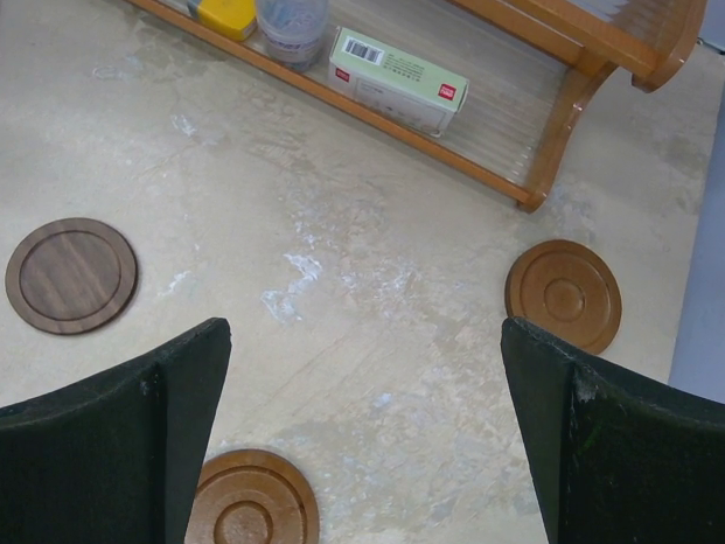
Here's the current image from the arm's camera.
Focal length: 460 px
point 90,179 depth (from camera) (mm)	367
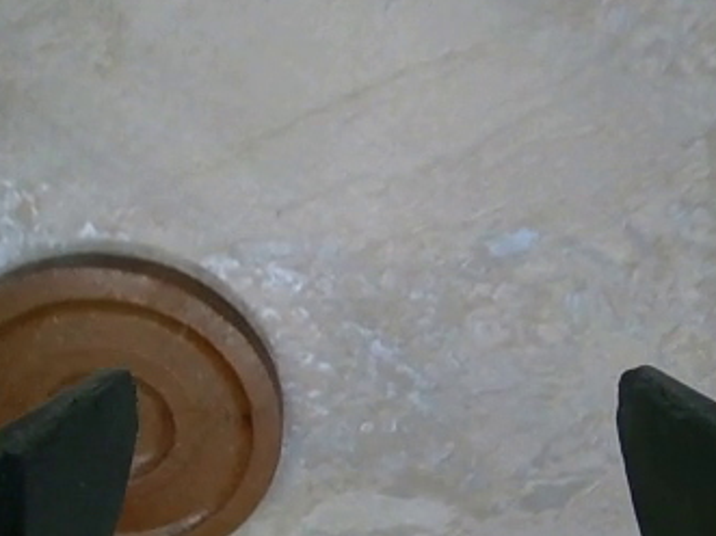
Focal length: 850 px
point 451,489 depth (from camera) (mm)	291
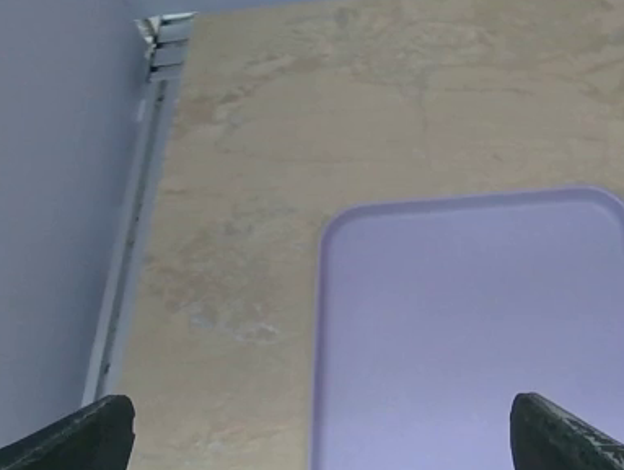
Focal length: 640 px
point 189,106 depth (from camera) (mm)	589
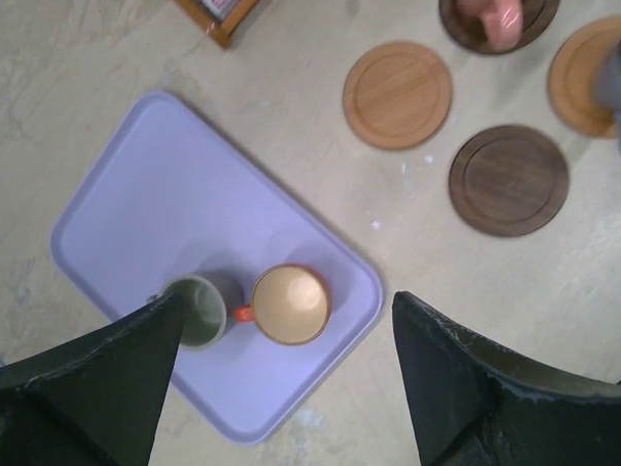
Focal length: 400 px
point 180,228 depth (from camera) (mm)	392
